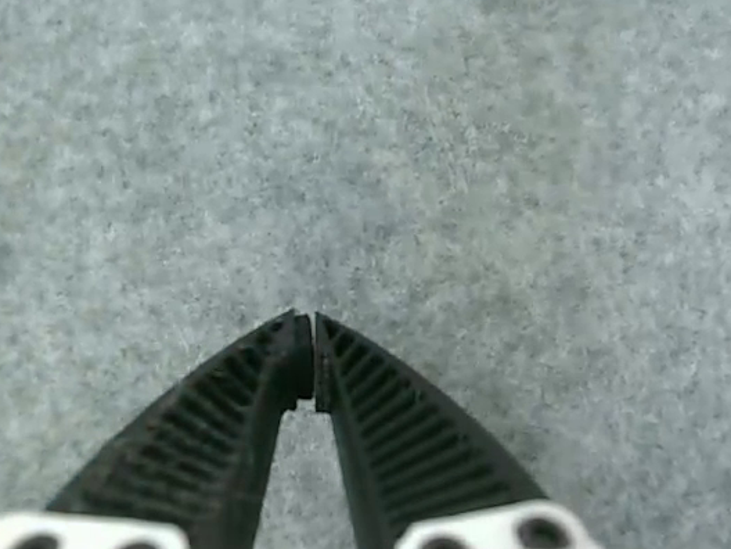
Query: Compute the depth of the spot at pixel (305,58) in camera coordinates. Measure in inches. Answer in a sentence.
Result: The spot at pixel (305,58) is at a depth of 7 in.
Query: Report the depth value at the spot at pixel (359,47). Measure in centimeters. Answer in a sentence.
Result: The distance from the camera to the spot at pixel (359,47) is 17 cm.
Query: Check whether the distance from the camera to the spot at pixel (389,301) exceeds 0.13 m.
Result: yes
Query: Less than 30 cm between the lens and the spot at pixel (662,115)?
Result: yes
